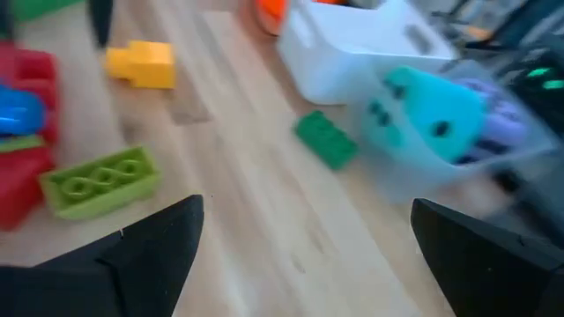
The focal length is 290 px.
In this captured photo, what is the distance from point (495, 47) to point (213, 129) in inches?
139.48

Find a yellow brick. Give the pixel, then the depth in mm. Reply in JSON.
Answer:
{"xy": [141, 64], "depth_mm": 255}

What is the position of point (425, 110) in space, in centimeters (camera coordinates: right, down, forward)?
(12.5, -4.3, 25.0)

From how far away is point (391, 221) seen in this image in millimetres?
279

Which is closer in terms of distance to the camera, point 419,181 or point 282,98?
point 419,181

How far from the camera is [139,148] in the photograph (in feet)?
0.69

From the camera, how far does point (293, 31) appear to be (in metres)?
0.34

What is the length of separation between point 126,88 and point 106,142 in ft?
0.21

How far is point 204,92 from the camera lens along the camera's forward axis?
0.30 m

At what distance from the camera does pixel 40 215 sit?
18.9 cm

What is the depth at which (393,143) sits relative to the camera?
26.2 cm

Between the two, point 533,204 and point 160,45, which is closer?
point 160,45

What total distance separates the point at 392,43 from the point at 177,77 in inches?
12.39

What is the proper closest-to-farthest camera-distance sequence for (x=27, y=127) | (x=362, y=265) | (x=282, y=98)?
1. (x=27, y=127)
2. (x=362, y=265)
3. (x=282, y=98)

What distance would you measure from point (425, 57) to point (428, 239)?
0.29 m

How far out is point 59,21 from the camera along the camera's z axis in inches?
11.46

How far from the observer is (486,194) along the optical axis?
0.35m

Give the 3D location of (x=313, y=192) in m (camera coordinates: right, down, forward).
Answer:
(0.029, 0.031, 0.270)
